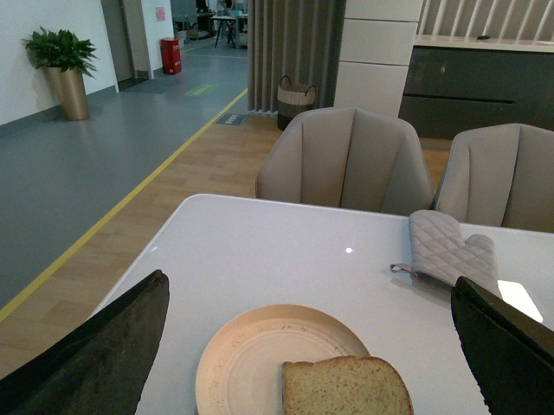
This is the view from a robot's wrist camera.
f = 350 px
Which has the lower depth value, the mitt at pixel (446, 251) or the bread at pixel (346, 387)? bread
Which has the lower depth value, the point at (370, 311) or the point at (202, 224)? point at (370, 311)
Which has the lower depth value, the point at (306, 313) or the point at (299, 147)? point at (306, 313)
Which has the lower depth value, the point at (217, 376) or the point at (363, 111)? point at (217, 376)
What's the z-distance of the point at (491, 333) from the camera (centimetres)? 8.2
What's the as-the-crow-flies distance from the bread at pixel (346, 387) to the mitt at pixel (446, 251) (centimetres)? 37.3
